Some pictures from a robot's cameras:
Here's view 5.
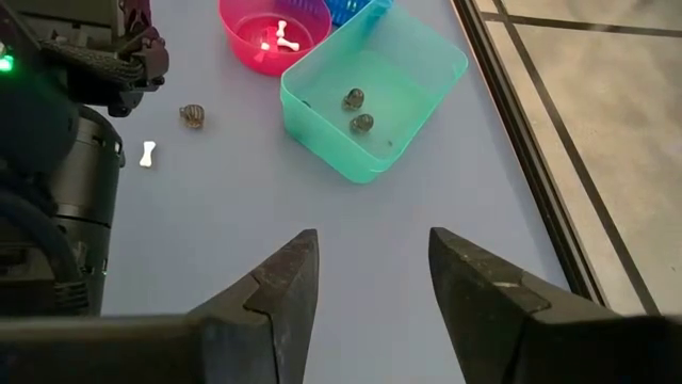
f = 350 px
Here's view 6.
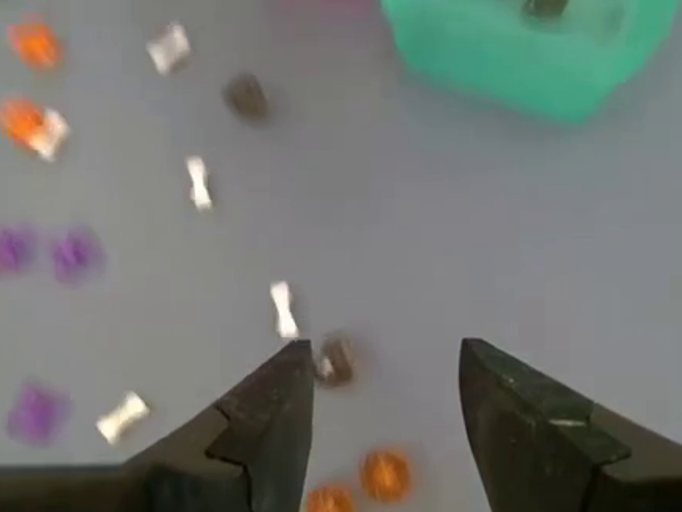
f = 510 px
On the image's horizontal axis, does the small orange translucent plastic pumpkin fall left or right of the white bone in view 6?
right
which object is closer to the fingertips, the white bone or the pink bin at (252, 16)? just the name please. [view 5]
the white bone
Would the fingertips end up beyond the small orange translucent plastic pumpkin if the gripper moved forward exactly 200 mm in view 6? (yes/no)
yes
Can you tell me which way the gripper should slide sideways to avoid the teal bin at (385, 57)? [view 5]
left
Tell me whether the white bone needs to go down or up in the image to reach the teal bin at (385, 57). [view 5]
up
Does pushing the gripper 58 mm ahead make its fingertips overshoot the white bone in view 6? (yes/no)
no
